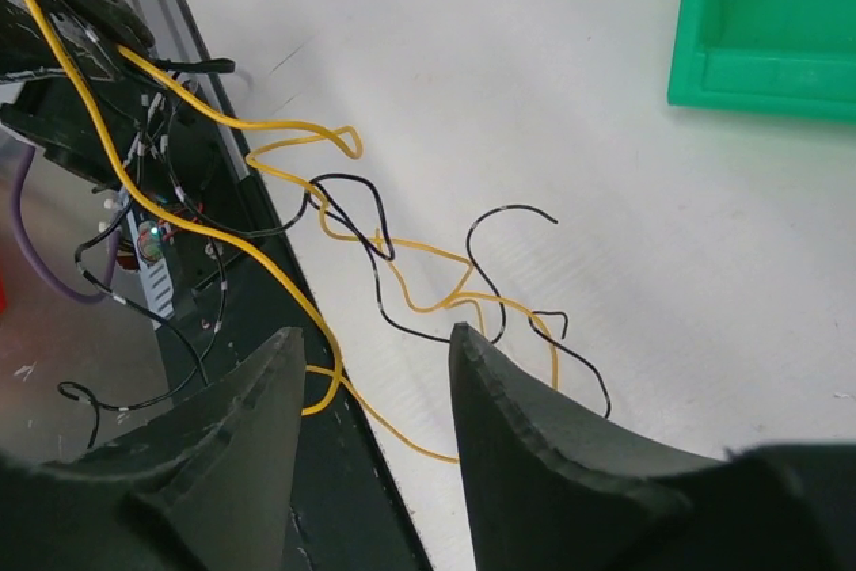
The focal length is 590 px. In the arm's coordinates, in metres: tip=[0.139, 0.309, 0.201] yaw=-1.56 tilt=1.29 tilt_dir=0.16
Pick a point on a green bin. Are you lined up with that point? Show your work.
Green bin: at (817, 31)
Where the gripper would land, going straight down: (545, 418)
Offset right in the picture ≈ 0.159 m
Offset up in the picture ≈ 0.182 m
Picture right, in the arm's axes = (cos(yaw), sin(yaw)) = (cos(-1.56), sin(-1.56)) = (0.011, -1.000)
Picture up, in the arm's axes = (-sin(yaw), cos(yaw)) = (1.000, 0.011)
Move = offset right × picture right + offset up × picture up = 0.159 × (0.011, -1.000) + 0.182 × (1.000, 0.011) = (0.184, -0.157) m
Goal = tip + move = (0.139, 0.309) + (0.184, -0.157) = (0.323, 0.152) m
Length of the move = √(0.184² + (-0.157)²) = 0.242 m
Lined up (within 0.02 m)? 0.242 ≥ 0.02, so no
